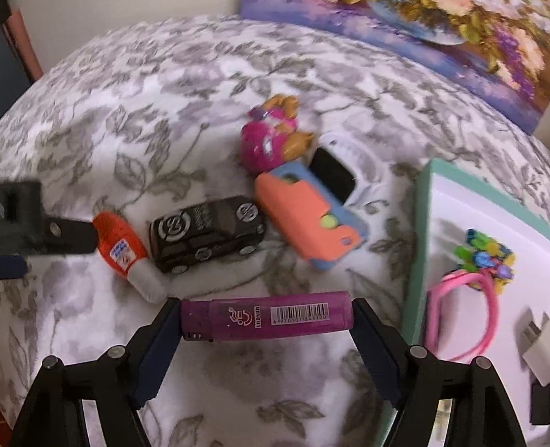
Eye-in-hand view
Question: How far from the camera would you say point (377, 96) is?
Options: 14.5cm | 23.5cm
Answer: 23.5cm

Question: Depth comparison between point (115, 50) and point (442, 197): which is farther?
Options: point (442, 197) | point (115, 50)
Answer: point (115, 50)

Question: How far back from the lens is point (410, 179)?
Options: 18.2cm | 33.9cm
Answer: 18.2cm

